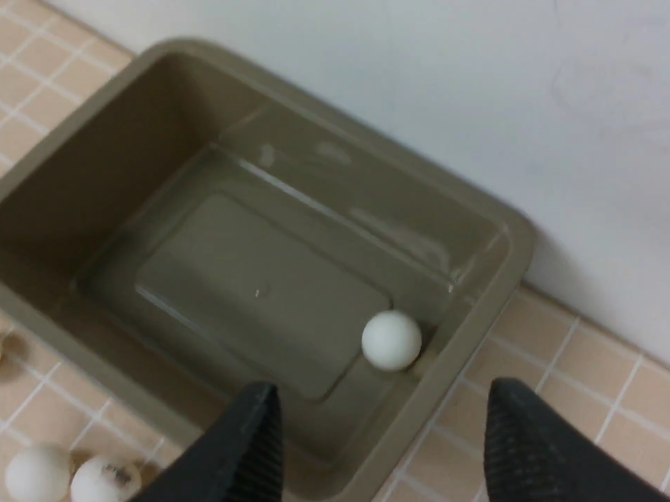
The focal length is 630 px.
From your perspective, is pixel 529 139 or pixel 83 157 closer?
pixel 529 139

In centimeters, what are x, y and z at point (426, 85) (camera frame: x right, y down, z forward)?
(5.1, -9.2, 35.3)

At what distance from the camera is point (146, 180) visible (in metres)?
0.491

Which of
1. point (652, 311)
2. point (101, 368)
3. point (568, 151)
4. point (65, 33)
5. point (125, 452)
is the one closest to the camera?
point (568, 151)

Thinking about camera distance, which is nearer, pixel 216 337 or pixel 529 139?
pixel 529 139

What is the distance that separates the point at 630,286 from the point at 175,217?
32.8 centimetres

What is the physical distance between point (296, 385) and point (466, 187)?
0.579 ft

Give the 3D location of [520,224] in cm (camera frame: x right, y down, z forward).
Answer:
(11.2, -1.6, 38.0)

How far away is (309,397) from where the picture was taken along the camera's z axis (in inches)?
16.97

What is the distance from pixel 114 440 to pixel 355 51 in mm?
294

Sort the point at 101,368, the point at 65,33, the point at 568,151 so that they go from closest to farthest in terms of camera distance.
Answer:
the point at 568,151 → the point at 101,368 → the point at 65,33

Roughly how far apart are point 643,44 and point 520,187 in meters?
0.137

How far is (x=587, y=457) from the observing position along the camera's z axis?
85mm

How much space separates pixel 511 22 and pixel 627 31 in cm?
5.1

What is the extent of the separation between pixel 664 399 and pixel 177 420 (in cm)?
31.6

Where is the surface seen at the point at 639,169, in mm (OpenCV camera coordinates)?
(147, -40, 302)

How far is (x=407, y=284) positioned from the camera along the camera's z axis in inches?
18.21

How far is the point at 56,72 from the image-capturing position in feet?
1.850

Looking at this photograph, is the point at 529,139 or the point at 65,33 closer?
the point at 529,139

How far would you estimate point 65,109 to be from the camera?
546 millimetres

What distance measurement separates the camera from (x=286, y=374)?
438mm

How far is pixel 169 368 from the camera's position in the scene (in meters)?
0.438

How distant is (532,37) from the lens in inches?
10.95
